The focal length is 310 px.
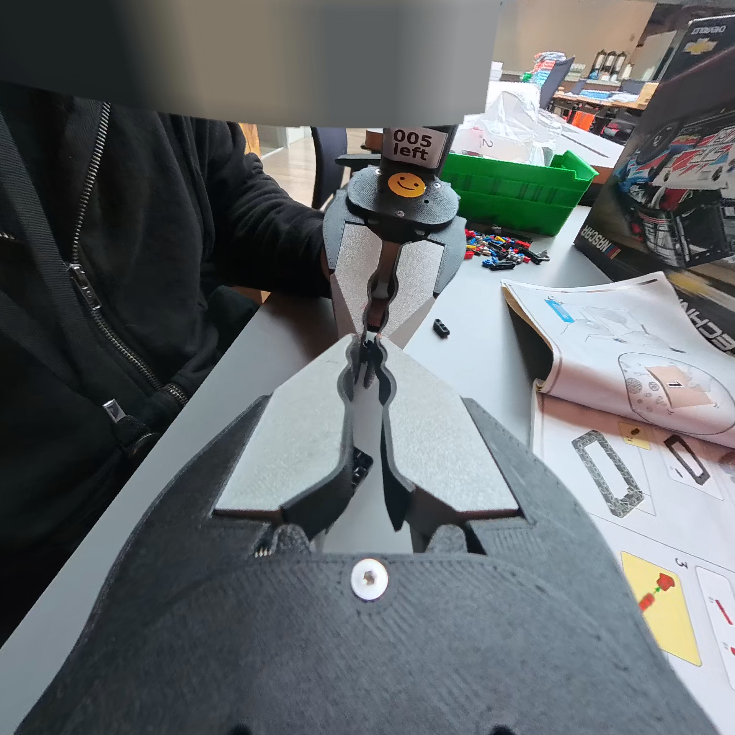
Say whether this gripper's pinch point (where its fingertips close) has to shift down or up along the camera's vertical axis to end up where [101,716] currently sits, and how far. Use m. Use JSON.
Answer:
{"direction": "down", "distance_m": 0.056}

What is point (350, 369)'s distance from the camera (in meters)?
0.108

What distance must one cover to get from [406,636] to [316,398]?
0.062m

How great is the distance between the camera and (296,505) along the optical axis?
0.065 metres

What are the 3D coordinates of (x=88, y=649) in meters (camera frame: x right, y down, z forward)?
(-0.041, 0.041, 0.045)

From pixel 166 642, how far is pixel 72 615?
177 mm

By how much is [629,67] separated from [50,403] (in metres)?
7.695

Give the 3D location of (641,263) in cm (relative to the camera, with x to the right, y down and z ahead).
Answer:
(36.5, -13.8, 41.0)

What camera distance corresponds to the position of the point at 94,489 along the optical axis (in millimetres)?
205

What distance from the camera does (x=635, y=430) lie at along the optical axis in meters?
0.250

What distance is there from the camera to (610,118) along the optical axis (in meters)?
3.121

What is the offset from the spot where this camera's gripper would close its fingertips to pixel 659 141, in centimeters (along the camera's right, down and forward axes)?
(37.2, -27.3, 23.9)

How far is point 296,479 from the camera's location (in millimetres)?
70

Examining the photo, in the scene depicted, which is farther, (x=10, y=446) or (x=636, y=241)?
(x=636, y=241)

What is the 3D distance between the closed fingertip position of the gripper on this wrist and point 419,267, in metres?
0.061

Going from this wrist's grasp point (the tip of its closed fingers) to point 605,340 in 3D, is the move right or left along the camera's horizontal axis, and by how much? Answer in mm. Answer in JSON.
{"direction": "right", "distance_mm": 224}

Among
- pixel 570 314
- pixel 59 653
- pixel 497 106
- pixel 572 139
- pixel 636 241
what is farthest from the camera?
pixel 572 139

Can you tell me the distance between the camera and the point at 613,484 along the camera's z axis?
214 millimetres

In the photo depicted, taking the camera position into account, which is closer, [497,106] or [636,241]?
[636,241]

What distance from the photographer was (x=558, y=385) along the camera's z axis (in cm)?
24.8

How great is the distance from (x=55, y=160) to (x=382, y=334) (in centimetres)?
21.5

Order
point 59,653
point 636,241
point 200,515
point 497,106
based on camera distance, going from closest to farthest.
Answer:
point 200,515, point 59,653, point 636,241, point 497,106

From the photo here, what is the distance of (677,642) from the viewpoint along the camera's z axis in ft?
0.512

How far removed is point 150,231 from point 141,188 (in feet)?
0.094

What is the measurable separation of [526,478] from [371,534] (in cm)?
14.0

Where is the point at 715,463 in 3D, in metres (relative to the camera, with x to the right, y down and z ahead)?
(0.264, 0.073, 0.234)

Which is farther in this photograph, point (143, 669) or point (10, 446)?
point (10, 446)
